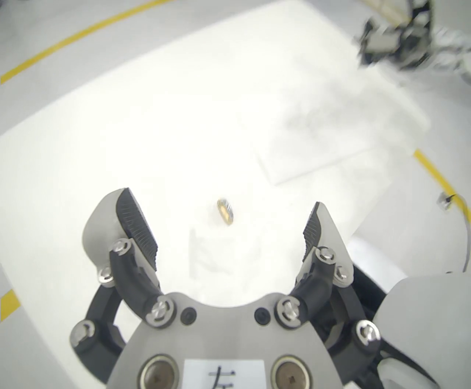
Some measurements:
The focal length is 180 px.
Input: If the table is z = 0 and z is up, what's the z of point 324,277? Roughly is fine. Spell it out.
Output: nine inches
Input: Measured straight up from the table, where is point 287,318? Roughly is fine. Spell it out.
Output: ten inches
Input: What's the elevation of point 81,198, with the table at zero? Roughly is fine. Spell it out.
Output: zero inches
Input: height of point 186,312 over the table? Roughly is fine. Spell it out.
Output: ten inches
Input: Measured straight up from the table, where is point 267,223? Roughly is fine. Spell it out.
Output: zero inches
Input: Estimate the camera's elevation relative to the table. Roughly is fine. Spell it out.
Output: twelve inches
